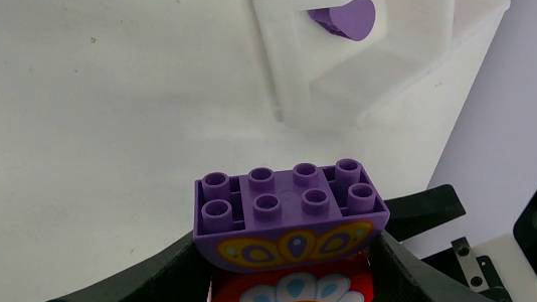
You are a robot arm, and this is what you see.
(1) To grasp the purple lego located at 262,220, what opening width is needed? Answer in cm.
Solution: 3.4
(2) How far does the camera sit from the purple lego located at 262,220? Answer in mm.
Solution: 120
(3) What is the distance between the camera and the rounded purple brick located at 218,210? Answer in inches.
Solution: 4.9
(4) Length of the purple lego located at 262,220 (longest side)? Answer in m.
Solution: 0.061
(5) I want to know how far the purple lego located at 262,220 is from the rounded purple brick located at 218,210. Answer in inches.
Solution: 0.6
